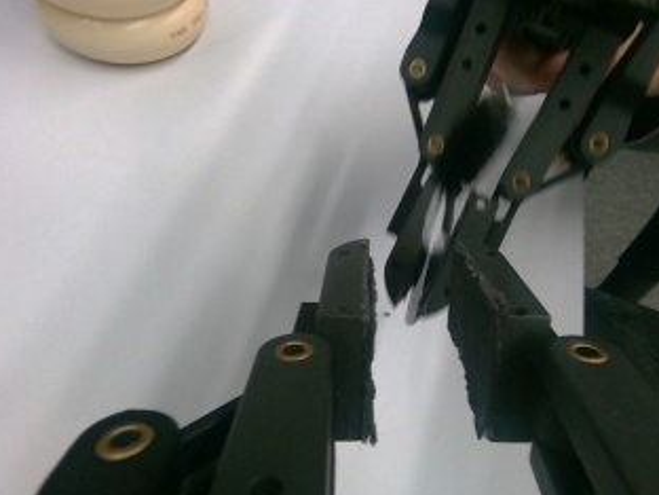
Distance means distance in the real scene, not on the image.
- Measure the point at (507, 396) to the point at (425, 457), straight line.
- approx. 5.9 inches
- Depth estimate for the point at (419, 468), please.
- approx. 8.2 inches
- I need to know which is nearer the camera, the point at (163, 53) or the point at (121, 312).
- the point at (121, 312)
